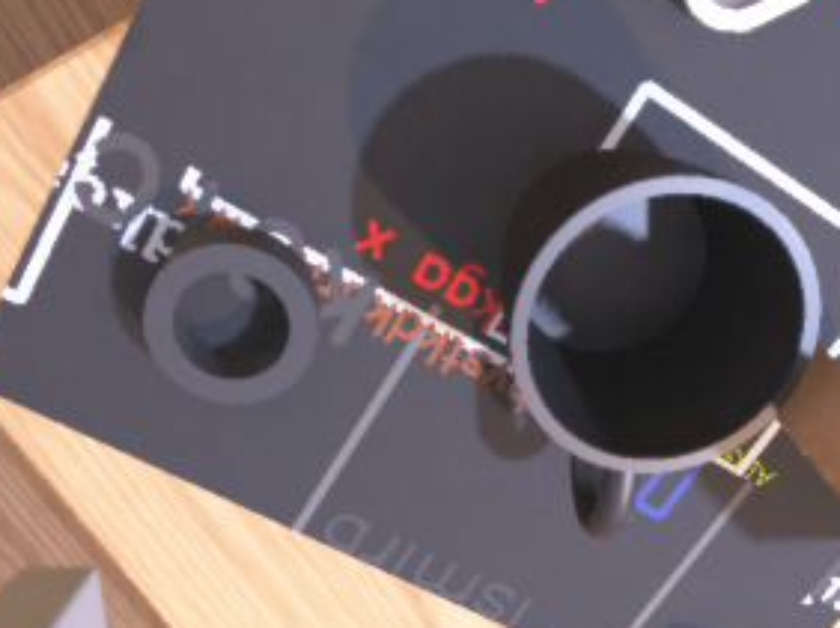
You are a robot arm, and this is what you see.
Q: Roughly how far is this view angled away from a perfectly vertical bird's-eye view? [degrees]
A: 20
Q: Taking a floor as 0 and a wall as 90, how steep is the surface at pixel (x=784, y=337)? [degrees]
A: 88
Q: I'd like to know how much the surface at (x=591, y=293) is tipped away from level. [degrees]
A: 0
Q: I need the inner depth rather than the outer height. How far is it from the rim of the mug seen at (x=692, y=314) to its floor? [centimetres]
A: 6.0
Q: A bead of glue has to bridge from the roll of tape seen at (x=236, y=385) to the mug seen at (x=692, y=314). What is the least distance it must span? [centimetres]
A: 5.2
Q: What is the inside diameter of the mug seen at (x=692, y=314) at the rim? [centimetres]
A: 6.8
